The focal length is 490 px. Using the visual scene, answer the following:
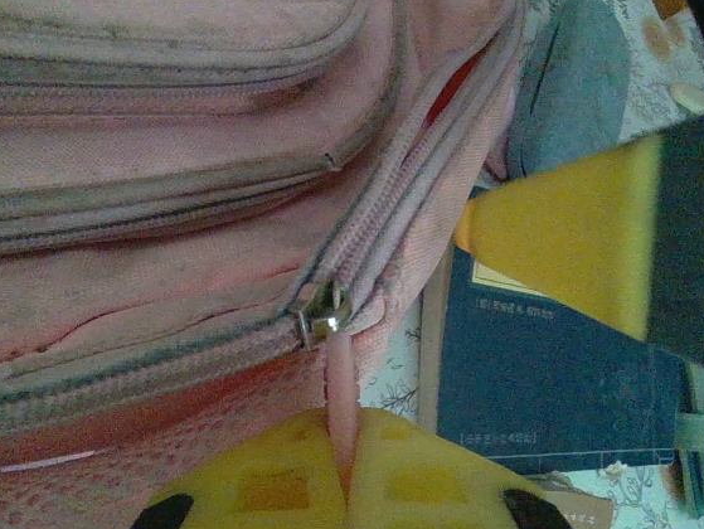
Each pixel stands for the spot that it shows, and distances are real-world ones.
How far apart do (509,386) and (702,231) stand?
16.6 cm

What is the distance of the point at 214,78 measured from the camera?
0.519 feet

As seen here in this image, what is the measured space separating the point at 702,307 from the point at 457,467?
48 mm

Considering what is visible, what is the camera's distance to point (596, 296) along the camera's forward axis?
0.088m

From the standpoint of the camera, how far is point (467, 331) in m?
0.220

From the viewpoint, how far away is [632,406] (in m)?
0.278

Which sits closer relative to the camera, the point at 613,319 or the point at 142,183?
the point at 613,319

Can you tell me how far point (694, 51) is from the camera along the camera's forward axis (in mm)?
441

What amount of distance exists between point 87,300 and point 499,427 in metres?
0.180

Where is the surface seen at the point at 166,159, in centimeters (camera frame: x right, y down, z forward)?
(-5.7, -3.2, 14.9)

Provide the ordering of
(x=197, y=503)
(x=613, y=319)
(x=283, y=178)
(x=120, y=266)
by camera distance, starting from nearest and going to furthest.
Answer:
1. (x=197, y=503)
2. (x=613, y=319)
3. (x=120, y=266)
4. (x=283, y=178)

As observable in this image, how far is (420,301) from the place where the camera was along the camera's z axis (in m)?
0.228

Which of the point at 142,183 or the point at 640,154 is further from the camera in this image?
the point at 142,183

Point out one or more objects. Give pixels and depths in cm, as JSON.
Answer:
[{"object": "small metal zip slider", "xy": [321, 314], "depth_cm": 10.0}]

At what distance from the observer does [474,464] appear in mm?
71

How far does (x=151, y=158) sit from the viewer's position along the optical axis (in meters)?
0.147

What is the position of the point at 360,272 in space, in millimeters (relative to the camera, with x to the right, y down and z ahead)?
(2, 2, 109)

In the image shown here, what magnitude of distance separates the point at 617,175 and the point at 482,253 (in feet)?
0.108
